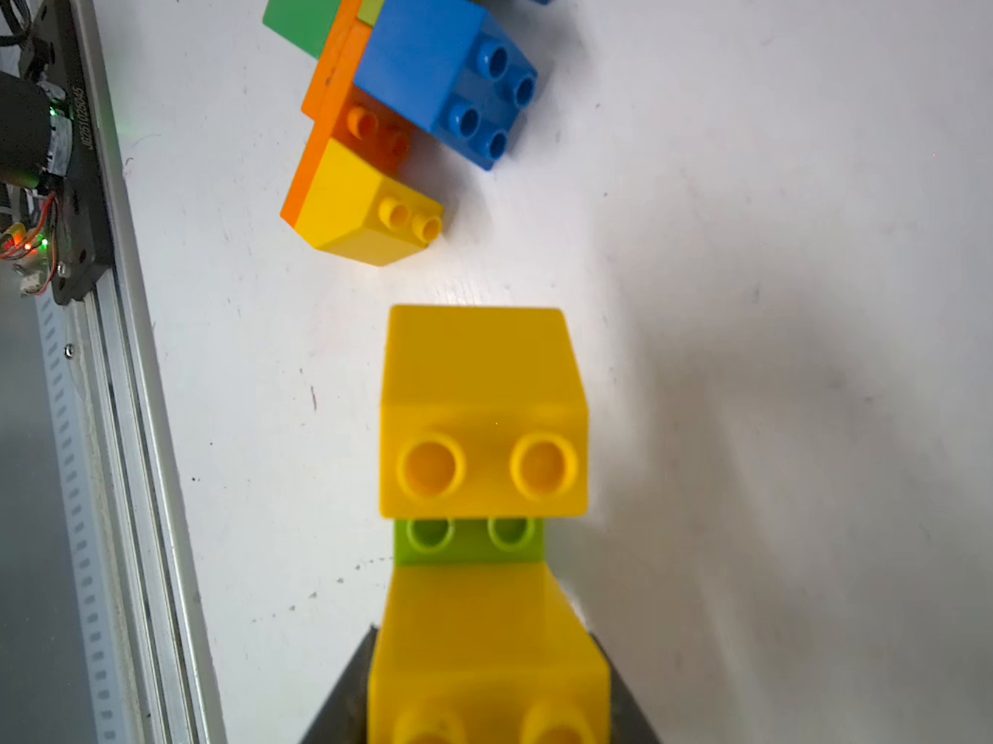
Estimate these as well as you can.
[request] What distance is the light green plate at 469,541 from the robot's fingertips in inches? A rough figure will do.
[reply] 1 inch
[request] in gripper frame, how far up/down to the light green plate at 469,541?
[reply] 2.1 cm up
